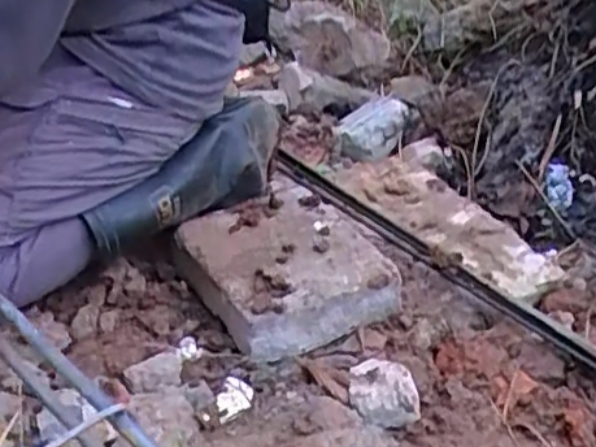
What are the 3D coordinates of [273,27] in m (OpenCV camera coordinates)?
(-0.057, -0.451, 1.813)

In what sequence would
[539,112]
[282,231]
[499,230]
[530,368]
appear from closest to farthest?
1. [530,368]
2. [282,231]
3. [499,230]
4. [539,112]

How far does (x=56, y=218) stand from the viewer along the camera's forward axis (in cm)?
85.4

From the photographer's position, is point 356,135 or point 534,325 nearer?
point 534,325

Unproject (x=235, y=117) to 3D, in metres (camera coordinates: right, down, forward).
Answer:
(-0.088, -0.149, 1.110)

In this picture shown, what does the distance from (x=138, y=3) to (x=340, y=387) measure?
51.6 cm

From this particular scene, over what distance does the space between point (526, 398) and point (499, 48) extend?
1.01 meters

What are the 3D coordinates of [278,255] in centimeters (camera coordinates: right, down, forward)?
(-2.4, 4.0, 98.0)

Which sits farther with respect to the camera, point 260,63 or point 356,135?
point 260,63

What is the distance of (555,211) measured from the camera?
1.28 meters

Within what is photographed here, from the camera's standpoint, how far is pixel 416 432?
0.83m

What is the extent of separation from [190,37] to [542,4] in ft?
3.41

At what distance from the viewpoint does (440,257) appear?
1.03 meters

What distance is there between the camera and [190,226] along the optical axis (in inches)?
40.45

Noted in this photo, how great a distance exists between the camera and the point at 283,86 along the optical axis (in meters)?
1.61

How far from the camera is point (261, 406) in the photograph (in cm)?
83.5

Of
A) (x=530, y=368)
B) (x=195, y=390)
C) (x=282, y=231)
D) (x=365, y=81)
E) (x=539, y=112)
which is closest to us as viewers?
(x=195, y=390)

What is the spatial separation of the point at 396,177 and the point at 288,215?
1.062 feet

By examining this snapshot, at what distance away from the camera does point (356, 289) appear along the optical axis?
3.047 feet

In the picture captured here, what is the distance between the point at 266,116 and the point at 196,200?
0.18 metres

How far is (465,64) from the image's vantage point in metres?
1.71

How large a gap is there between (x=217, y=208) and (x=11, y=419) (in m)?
0.39

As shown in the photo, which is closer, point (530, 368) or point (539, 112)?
point (530, 368)
